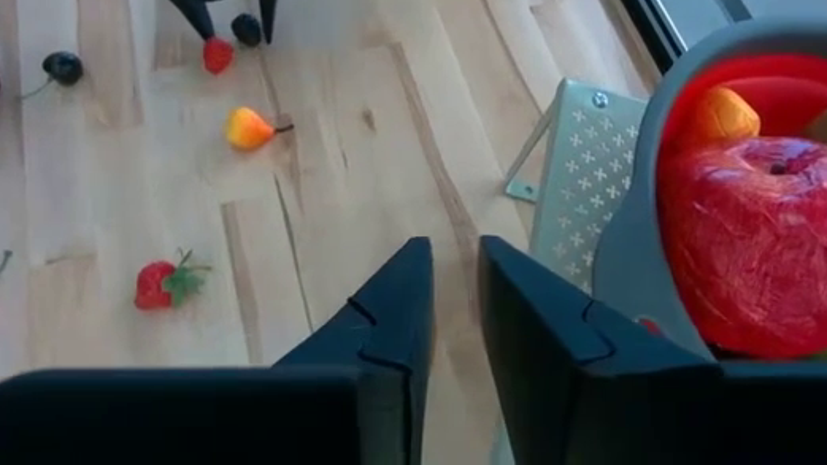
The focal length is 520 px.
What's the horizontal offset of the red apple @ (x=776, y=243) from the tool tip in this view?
4.0 inches right to line up with the red apple @ (x=776, y=243).

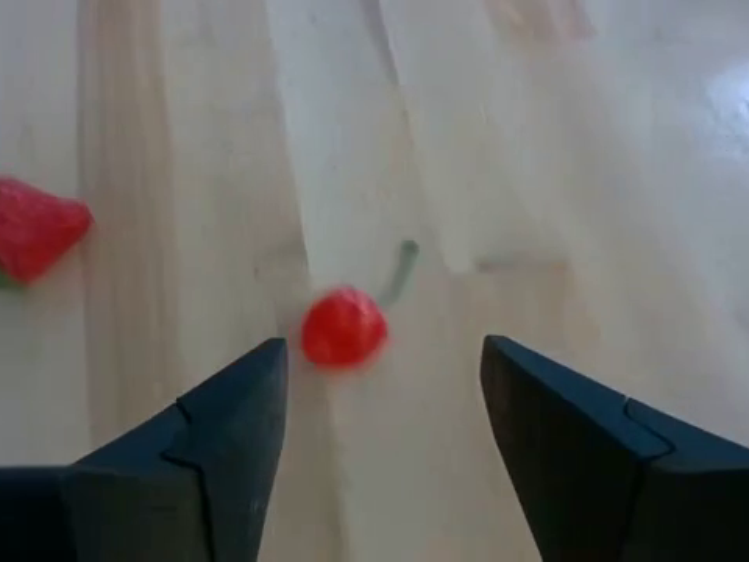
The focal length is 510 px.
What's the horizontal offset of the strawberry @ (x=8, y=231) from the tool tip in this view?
4.3 inches left to line up with the strawberry @ (x=8, y=231).

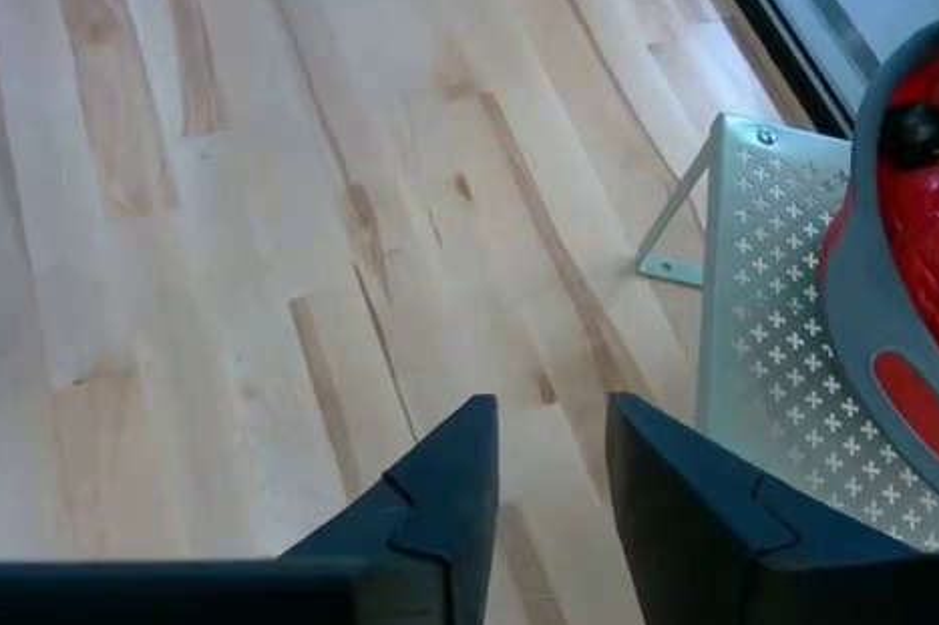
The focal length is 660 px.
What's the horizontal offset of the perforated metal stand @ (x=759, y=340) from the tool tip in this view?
3.7 inches right to line up with the perforated metal stand @ (x=759, y=340).

